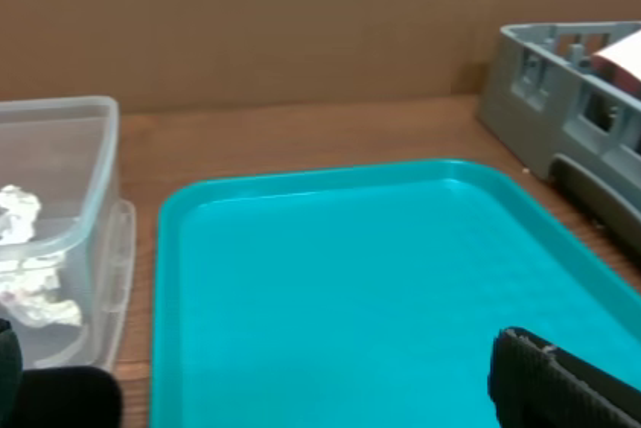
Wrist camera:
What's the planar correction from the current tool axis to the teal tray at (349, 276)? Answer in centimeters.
6.6 centimeters to the right, then 14.8 centimeters down
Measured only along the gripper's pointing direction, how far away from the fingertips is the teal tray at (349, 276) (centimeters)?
About 21.2 centimeters
